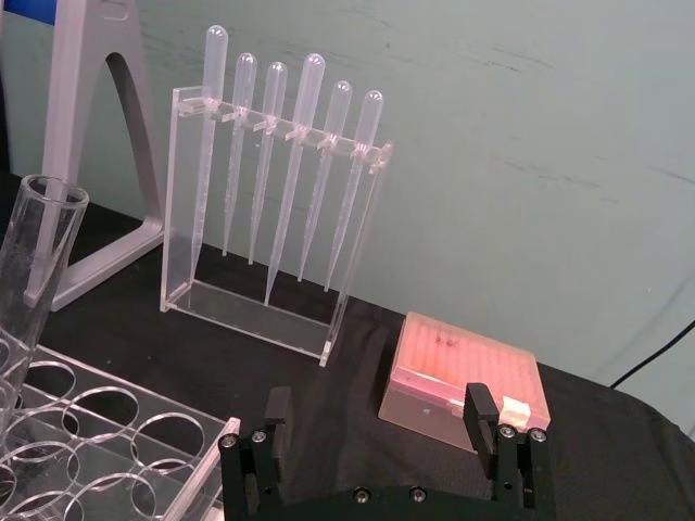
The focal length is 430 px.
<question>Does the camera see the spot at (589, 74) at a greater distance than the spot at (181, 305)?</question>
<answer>Yes.</answer>
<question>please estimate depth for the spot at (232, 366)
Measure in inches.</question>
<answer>That's 13.8 inches.</answer>
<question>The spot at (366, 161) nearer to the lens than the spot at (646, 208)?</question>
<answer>Yes.</answer>
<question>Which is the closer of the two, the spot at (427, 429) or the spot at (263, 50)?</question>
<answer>The closer one is the spot at (427, 429).</answer>
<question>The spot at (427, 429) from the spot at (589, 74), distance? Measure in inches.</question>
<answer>About 21.5 inches, straight-line.</answer>
